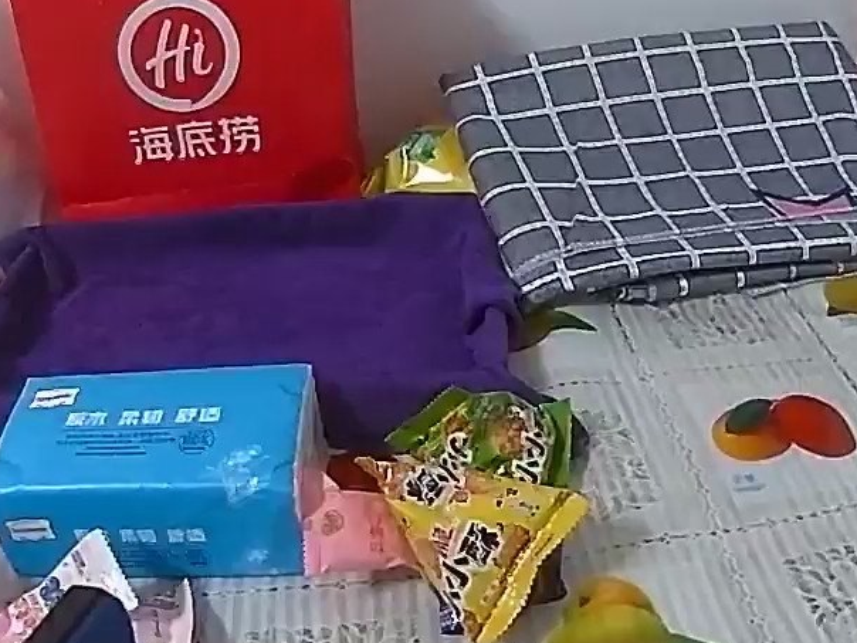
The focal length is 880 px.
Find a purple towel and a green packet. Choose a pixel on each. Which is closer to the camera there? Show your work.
Purple towel: at (395, 294), depth ≈ 55.9 cm
Green packet: at (497, 435), depth ≈ 39.9 cm
Compare the depths: 39.9 < 55.9
Closer to the camera: green packet
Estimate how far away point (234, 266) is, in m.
0.586
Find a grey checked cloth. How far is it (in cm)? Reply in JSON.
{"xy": [701, 159], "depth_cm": 62.2}
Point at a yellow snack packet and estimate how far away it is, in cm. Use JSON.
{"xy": [481, 537], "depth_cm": 33.5}
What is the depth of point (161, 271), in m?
0.582
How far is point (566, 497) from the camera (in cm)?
34.6
